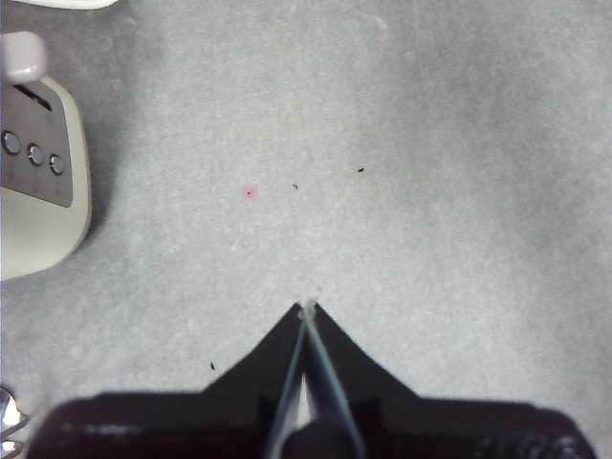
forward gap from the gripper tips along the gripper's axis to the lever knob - 12.9 centimetres
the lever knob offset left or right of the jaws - Left: 15.2 centimetres
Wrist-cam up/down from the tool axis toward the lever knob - Up
